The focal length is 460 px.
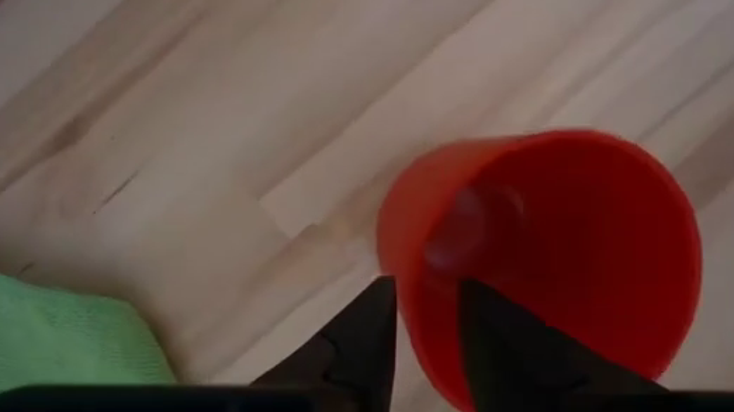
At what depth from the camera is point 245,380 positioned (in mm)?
205

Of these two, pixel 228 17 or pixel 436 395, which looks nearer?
pixel 228 17

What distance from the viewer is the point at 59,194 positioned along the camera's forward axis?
0.19m

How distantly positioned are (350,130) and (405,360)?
109 millimetres

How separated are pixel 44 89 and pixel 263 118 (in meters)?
0.08

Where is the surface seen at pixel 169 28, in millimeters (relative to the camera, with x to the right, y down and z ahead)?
(-77, -69, 185)

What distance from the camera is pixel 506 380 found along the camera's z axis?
0.239 feet

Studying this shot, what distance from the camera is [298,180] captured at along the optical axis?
0.646ft

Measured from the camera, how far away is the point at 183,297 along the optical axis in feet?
0.65

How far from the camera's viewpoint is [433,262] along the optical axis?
0.641ft

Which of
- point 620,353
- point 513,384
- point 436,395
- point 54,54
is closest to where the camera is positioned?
point 513,384

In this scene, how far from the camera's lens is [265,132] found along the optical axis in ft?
0.63

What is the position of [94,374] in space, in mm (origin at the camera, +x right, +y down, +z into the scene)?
(-109, 68, 185)

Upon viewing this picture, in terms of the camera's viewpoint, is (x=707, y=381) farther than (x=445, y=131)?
Yes

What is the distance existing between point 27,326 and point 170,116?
0.329 feet

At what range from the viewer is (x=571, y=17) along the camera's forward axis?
20.2 centimetres

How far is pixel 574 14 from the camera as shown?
0.662ft

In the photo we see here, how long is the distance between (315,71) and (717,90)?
19.4 cm

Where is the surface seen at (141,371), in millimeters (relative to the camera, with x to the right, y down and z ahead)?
(-91, 67, 186)

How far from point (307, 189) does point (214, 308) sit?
0.07 m

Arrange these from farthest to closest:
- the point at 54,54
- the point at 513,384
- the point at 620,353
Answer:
the point at 54,54, the point at 620,353, the point at 513,384

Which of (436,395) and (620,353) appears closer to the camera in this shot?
(620,353)

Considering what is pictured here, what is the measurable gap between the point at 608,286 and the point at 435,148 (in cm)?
9.5
